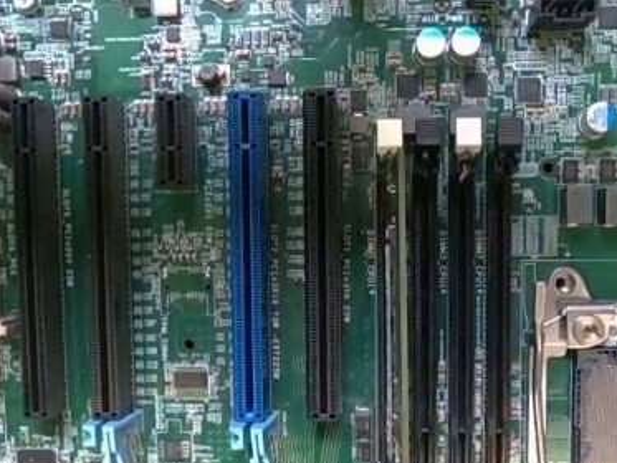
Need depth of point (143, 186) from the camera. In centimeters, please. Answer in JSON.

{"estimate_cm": 19.2}

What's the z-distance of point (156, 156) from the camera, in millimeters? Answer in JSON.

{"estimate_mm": 185}

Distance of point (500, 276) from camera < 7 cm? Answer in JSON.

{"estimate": false}

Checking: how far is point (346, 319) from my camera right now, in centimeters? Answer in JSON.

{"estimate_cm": 18.4}

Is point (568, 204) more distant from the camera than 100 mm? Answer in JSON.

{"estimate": true}

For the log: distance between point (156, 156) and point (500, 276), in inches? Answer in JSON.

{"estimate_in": 4.0}

